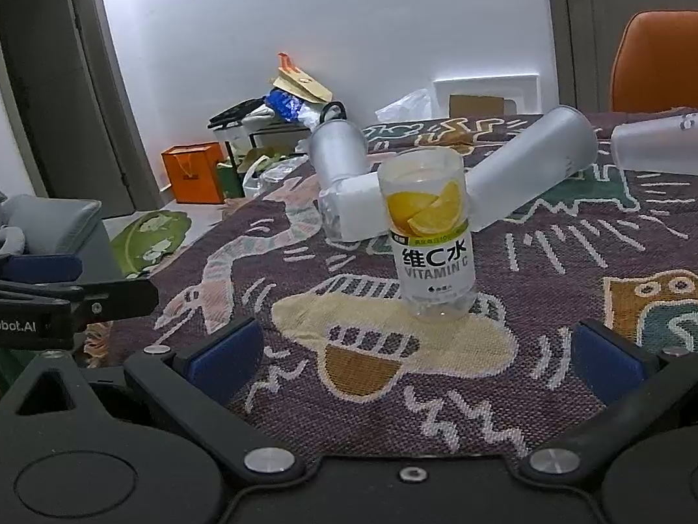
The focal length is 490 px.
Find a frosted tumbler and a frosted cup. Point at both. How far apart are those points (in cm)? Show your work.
Frosted tumbler: pixel (556, 146), depth ≈ 50.2 cm
Frosted cup: pixel (693, 143), depth ≈ 46.3 cm
Gap in the image plane ≈ 15.2 cm
Depth gap = 50.2 - 46.3 = 3.9 cm
Total distance = √(gap in the image plane² + depth gap²) = √(15.2² + 3.9²) = 15.7 cm
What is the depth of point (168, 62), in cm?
242.2
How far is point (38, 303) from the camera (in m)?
0.13
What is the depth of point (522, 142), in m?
0.51
